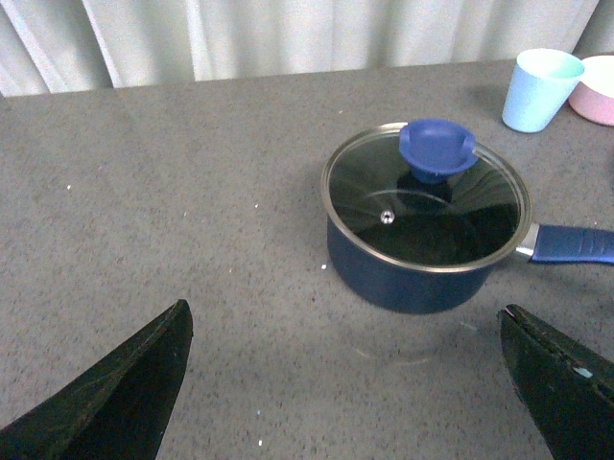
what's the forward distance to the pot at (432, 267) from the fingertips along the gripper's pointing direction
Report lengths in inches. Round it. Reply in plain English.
Along the tool axis, the pot at (432, 267) sits beyond the tool tip by 5 inches.
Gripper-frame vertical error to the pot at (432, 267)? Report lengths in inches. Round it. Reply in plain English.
The up/down move of the end effector in its own frame that lines it up with the pot at (432, 267) is 3 inches down.
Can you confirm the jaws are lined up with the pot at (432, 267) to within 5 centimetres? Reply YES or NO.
NO.
